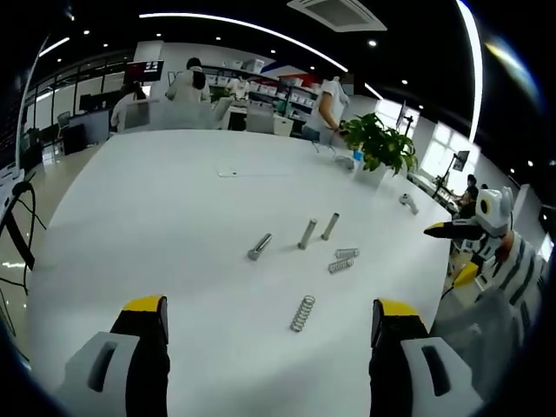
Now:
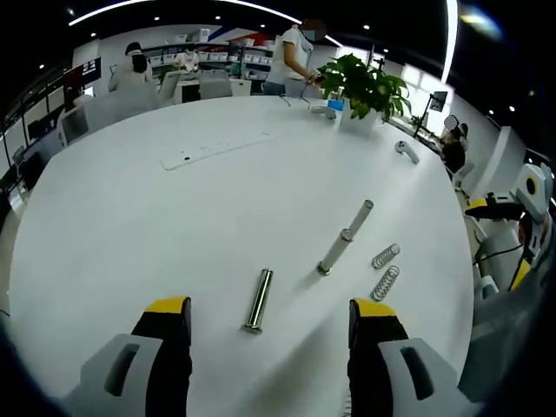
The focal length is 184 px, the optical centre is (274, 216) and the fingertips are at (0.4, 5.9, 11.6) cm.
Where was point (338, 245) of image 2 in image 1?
[308, 228]
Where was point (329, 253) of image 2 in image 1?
[304, 235]
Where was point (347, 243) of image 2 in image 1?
[314, 227]
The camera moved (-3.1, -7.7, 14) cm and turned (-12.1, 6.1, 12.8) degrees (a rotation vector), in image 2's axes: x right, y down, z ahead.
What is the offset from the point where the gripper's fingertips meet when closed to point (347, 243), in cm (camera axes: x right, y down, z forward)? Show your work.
Same point in image 1: (314, 227)
Lens distortion: small
Corrected for the turn = (314, 227) rotated by (12.1, -6.1, -12.8) degrees = (291, 181)
Parallax in y = 181 − 243 = -62 px
Pixels from centre = 181 − 216 = -35 px
Depth = (focal length × move down − pixels from centre × move ahead) / parallax = (184 × (-7.7) − (-35) × 14) / (-62) = (-1416.8 − (-490)) / (-62) = -926.8 / (-62) = 14.9 cm
Right of the camera ≈ 6.4 cm
Down from the camera ≈ 2.3 cm
Offset = (right, down, depth) − fingertips = (6.4, 2.3, 14.9) − (0.4, 5.9, 11.6) = (6.0, -3.6, 3.3) cm
Between the fingers? no
